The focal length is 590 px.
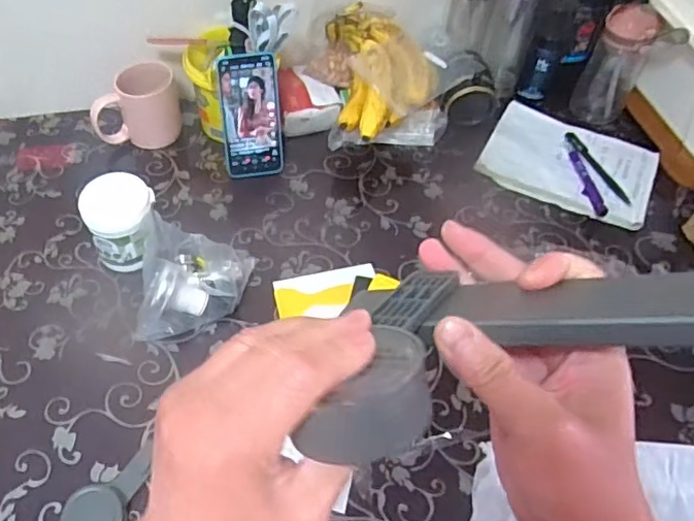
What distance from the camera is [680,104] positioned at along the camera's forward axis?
2.789 ft

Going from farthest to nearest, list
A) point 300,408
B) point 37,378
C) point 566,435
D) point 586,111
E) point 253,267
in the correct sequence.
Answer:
point 586,111 > point 253,267 > point 37,378 > point 566,435 > point 300,408

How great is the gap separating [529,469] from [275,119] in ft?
2.101

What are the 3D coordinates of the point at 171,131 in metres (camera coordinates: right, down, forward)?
(-0.272, -0.199, 0.873)

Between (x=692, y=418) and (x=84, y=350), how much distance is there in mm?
645

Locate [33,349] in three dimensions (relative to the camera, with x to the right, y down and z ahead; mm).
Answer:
(-366, 105, 643)

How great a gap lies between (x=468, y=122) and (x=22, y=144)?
0.672 metres

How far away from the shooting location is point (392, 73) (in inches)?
33.07

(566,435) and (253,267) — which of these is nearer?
(566,435)

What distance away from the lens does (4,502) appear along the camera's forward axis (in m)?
0.545

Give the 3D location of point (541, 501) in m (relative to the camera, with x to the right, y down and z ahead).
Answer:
(0.073, 0.093, 0.255)

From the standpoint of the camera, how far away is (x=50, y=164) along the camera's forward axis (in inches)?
32.24

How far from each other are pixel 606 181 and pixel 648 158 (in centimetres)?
7.6

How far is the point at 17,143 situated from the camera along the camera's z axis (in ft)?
2.767

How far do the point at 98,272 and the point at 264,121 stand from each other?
304 mm

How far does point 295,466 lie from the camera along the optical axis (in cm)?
23.2

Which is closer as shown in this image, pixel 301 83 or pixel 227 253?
pixel 227 253

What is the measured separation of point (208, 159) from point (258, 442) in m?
0.705

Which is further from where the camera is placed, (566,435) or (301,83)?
(301,83)

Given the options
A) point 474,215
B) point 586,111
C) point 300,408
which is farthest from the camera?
point 586,111

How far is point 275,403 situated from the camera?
207 mm

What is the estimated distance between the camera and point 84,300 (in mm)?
695

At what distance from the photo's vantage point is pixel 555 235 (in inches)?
31.58
